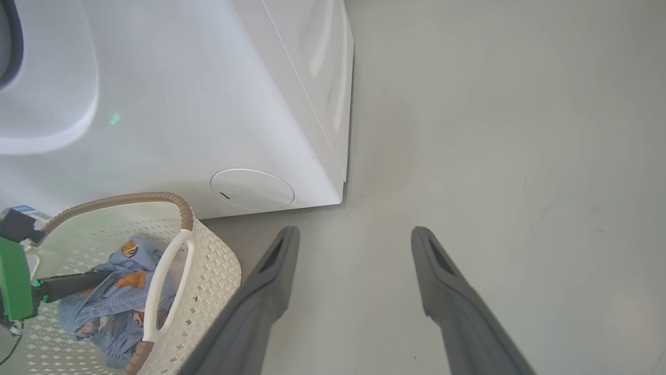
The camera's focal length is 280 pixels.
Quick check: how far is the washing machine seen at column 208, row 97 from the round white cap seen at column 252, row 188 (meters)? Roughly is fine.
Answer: Approximately 0.15 m.
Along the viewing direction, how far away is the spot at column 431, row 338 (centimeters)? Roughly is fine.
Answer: 29 cm or so.
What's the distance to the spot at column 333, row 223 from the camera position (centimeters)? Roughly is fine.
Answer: About 40 cm.
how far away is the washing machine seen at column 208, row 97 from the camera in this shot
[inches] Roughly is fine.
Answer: Roughly 10 in from the viewpoint.
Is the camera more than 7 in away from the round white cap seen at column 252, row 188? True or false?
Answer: true
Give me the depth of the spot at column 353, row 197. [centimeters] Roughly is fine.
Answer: I'd estimate 42 cm.
